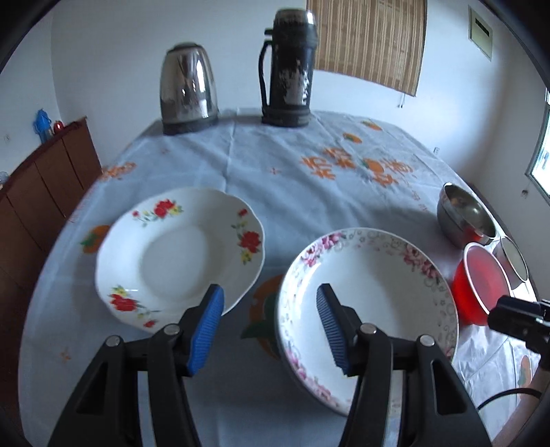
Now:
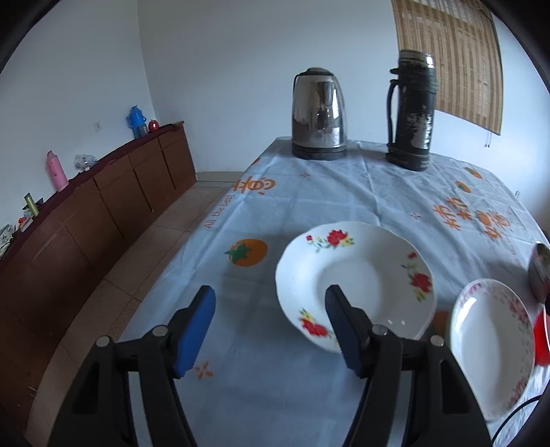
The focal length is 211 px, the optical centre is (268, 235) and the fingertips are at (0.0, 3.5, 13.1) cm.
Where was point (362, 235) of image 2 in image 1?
[192, 200]
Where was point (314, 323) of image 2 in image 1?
[125, 298]
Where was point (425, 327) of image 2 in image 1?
[242, 296]
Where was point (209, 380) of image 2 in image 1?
[69, 364]
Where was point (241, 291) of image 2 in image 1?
[87, 277]
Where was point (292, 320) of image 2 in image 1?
[103, 298]
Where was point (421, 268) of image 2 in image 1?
[252, 225]
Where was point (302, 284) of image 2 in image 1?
[122, 261]
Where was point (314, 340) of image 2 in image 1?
[118, 315]
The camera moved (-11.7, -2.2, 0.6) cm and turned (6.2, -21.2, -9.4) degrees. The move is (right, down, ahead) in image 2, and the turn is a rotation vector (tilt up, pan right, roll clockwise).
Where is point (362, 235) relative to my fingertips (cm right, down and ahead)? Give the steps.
In image 1: (192, 200)
Lens distortion: too large to triangulate
Depth ≈ 25.6 cm
Right of the camera ≈ 12.3 cm
Down from the camera ≈ 0.0 cm
From the fingertips = (right, down, depth) − fingertips = (12.3, 0.0, 25.6) − (0.0, 3.5, 13.1) = (12.3, -3.5, 12.5) cm
Between the fingers? no
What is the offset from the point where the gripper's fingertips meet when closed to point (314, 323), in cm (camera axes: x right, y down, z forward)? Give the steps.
In image 1: (125, 298)
Lens distortion: too large to triangulate
Depth ≈ 17.7 cm
Right of the camera ≈ 4.1 cm
Down from the camera ≈ 8.1 cm
From the fingertips = (right, down, depth) − fingertips = (4.1, 8.1, 17.7) − (0.0, 3.5, 13.1) = (4.1, 4.6, 4.6) cm
Between the fingers? no
